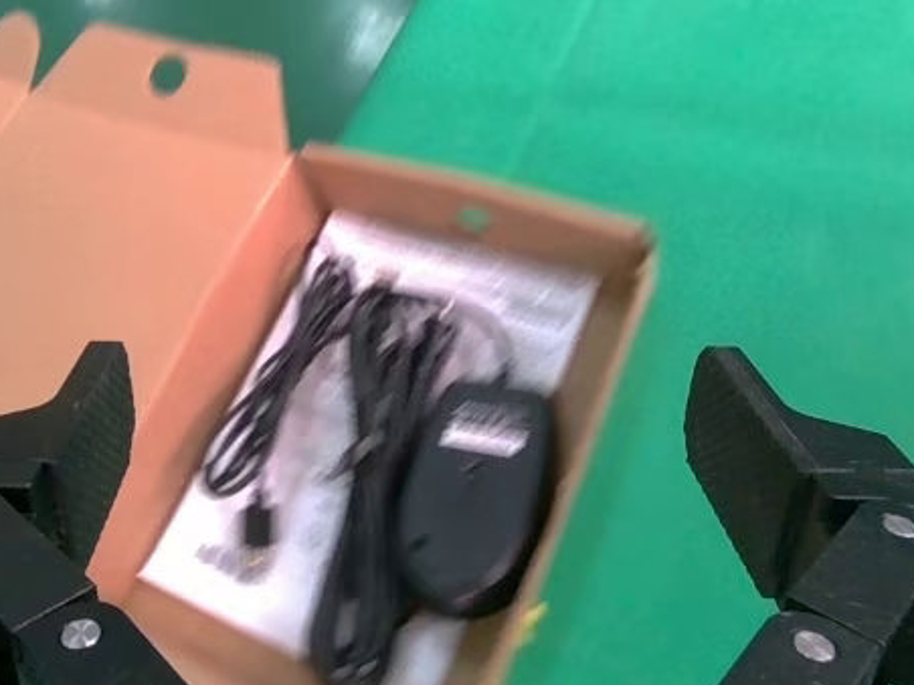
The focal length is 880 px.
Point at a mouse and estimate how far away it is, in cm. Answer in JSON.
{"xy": [478, 487], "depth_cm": 35.9}
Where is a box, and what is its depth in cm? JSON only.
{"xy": [611, 259], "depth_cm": 40.2}
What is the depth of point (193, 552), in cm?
40.2
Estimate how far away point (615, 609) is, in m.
0.35
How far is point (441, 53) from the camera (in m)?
0.52
